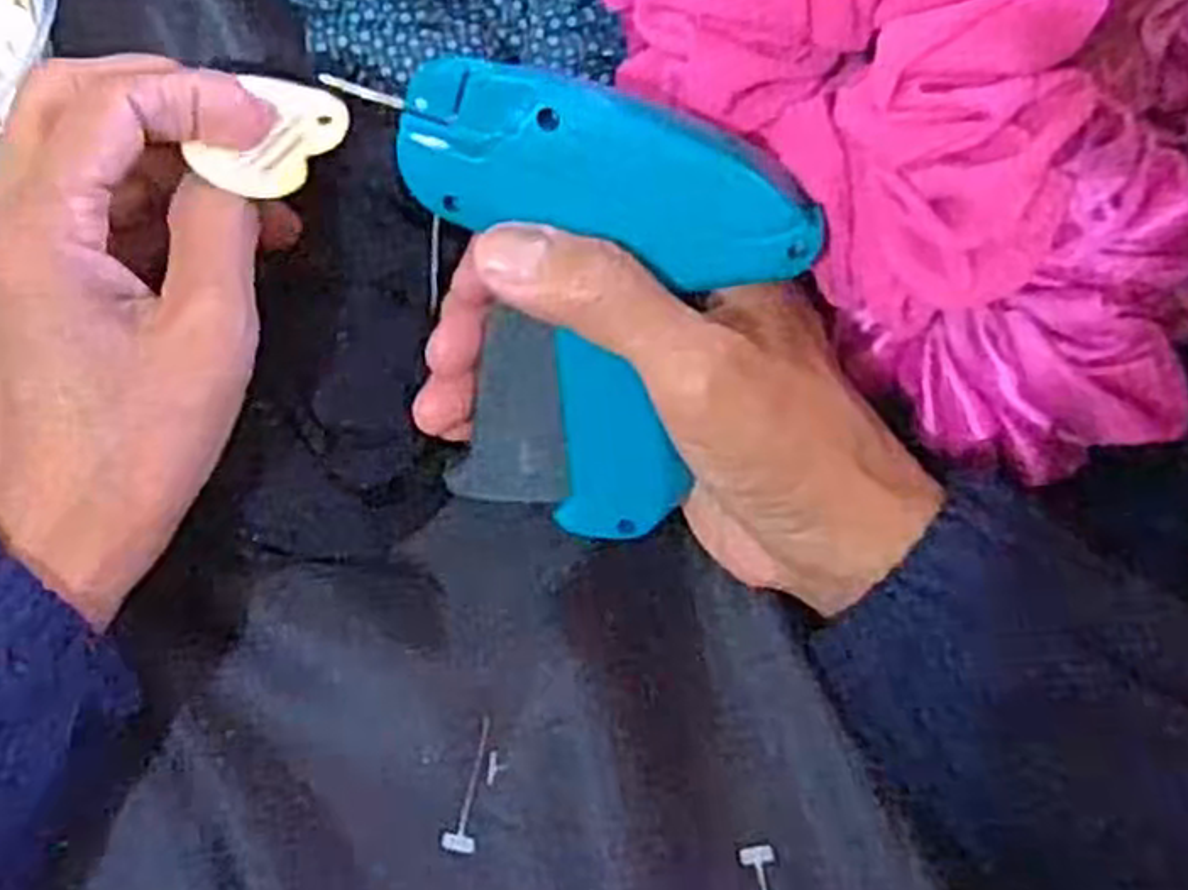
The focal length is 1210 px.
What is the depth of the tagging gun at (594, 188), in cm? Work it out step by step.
Opposite edges: (430, 61), (673, 518)
Real size ≈ 13.3 cm
Size in the image = sqrt((673 - 430)^2 + (518 - 61)^2) = 518 px
Distance = focal length * real size / size in the image = 1210 * 13.3 / 518 = 31.1 cm
